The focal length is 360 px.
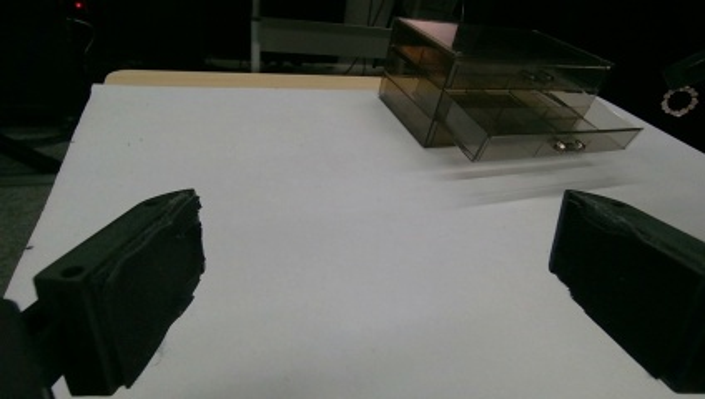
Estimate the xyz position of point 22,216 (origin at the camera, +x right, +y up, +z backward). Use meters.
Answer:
(-0.891, -0.046, -0.966)

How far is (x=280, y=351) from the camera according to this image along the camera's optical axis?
0.202 m

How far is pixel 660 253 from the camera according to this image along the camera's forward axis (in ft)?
0.230

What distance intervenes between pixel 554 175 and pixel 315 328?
34.3 centimetres

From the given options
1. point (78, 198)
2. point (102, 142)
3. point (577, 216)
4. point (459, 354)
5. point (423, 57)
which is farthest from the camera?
point (423, 57)

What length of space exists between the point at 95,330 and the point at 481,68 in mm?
384

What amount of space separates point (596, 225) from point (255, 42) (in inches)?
62.62

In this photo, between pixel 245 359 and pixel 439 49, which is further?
pixel 439 49

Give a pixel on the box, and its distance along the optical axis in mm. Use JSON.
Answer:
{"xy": [489, 82], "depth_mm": 379}

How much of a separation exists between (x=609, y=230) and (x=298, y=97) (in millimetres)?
416

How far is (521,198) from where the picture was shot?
1.199 ft

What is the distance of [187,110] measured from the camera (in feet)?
1.248

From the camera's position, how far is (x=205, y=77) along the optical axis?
486 millimetres

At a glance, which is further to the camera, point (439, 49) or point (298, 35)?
point (298, 35)

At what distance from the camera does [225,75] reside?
497mm

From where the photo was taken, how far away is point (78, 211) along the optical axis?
253 millimetres

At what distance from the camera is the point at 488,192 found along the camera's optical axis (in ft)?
1.198

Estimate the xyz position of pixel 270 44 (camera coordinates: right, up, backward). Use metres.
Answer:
(-0.343, 0.647, -1.494)
